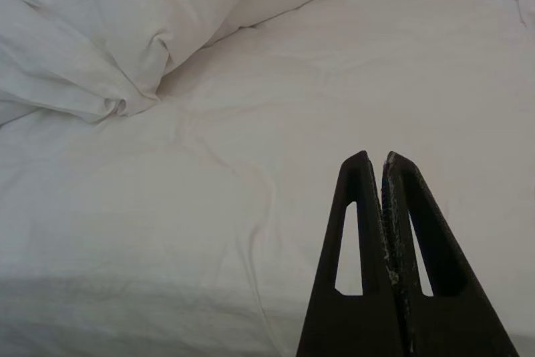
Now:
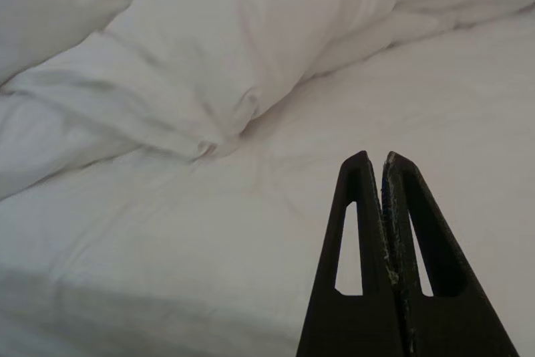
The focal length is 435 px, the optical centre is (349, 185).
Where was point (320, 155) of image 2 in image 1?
[250, 105]
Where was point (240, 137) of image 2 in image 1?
[156, 92]
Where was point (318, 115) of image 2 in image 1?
[246, 65]
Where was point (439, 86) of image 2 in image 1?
[378, 29]
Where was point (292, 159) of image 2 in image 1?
[218, 111]
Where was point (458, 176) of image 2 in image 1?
[404, 113]
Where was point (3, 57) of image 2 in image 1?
out of view
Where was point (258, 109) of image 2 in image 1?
[172, 57]
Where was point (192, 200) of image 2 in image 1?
[97, 163]
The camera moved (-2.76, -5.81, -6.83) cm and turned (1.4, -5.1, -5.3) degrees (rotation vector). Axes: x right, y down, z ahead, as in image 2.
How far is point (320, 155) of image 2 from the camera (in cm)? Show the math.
In image 1: (250, 105)
Lens distortion: small
Without the rotation = (250, 105) rotated by (-1.4, 5.1, 5.3) degrees = (297, 110)
Disparity in y = 110 − 155 = -45 px
Pixels from centre = 110 − 185 = -75 px
Depth = (focal length × move down − pixels from centre × move ahead) ÷ disparity = (435 × (-5.81) − (-75) × (-6.83)) ÷ (-45) = (-2527.35 − 512.25) ÷ (-45) = -3039.6 ÷ (-45) = 67.5 cm
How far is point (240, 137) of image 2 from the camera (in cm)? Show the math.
In image 1: (156, 92)
Lens distortion: small
Without the rotation = (156, 92) rotated by (-1.4, 5.1, 5.3) degrees = (210, 91)
Disparity in y = 91 − 137 = -46 px
Pixels from centre = 91 − 185 = -94 px
Depth = (focal length × move down − pixels from centre × move ahead) ÷ disparity = (435 × (-5.81) − (-94) × (-6.83)) ÷ (-46) = (-2527.35 − 642.02) ÷ (-46) = -3169.37 ÷ (-46) = 68.9 cm
